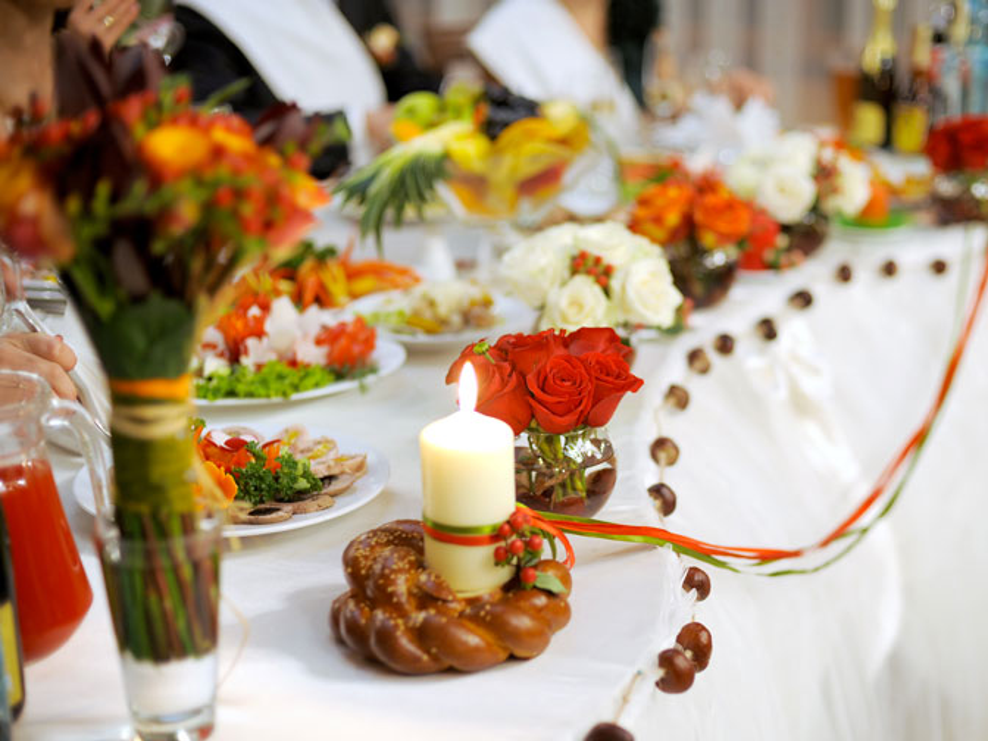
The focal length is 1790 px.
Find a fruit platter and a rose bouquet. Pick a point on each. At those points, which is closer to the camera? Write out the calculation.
Fruit platter: pixel (471, 158), depth ≈ 231.6 cm
Rose bouquet: pixel (556, 410), depth ≈ 145.1 cm
Depths: 145.1 < 231.6
Answer: rose bouquet
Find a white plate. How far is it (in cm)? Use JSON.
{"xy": [297, 521], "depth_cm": 145.6}
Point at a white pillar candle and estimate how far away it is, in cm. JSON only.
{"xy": [468, 488], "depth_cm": 130.2}
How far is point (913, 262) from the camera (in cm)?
257.5
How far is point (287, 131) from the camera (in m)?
1.145
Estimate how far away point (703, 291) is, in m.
2.163
